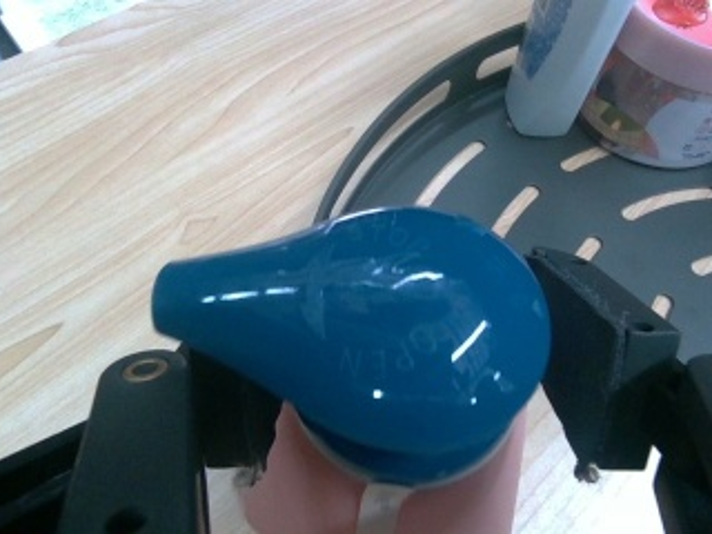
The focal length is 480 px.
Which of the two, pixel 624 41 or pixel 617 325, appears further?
pixel 624 41

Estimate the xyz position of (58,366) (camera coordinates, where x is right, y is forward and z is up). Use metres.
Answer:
(-0.126, 0.206, -0.042)

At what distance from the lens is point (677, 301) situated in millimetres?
219

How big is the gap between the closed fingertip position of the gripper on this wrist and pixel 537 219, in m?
0.156

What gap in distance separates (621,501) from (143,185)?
0.261 metres

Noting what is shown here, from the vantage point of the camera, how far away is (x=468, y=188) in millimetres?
253

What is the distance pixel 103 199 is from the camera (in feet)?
0.824

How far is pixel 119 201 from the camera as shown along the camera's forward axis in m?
0.250

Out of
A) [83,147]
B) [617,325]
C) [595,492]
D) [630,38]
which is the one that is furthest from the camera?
[83,147]

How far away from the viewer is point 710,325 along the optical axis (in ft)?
0.698

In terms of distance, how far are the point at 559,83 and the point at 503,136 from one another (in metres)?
0.045

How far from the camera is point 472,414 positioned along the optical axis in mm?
56

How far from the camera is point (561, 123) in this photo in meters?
0.257

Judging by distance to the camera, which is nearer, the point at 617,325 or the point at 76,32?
the point at 617,325

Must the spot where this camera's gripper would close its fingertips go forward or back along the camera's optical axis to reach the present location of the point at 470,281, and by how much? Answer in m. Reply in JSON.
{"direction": "back", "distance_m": 0.056}

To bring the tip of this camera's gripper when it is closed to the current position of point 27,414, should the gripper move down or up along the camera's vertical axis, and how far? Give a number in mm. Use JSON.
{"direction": "down", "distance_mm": 52}

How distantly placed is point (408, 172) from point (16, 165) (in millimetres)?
212

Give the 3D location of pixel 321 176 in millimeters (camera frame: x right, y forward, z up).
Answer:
(-18, 258, 48)

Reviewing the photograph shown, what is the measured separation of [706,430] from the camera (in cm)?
5.9

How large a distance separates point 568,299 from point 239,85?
0.262 meters

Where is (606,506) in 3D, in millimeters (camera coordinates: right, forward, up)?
(94, 178, -90)

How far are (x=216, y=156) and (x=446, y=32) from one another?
0.174m

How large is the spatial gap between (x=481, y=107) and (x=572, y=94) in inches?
2.22

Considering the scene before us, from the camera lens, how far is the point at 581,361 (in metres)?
0.082

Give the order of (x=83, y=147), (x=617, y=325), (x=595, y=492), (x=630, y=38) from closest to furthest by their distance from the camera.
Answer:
(x=617, y=325) < (x=595, y=492) < (x=630, y=38) < (x=83, y=147)

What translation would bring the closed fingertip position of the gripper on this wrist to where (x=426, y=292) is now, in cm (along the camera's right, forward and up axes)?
(-0.4, -5.8, 0.5)

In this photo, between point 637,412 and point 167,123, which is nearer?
point 637,412
